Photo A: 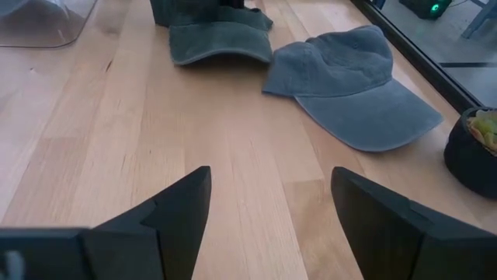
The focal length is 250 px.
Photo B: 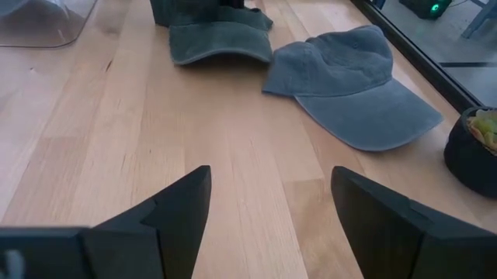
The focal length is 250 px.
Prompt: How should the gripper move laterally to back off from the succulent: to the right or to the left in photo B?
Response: left

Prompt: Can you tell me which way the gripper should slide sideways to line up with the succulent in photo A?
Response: right

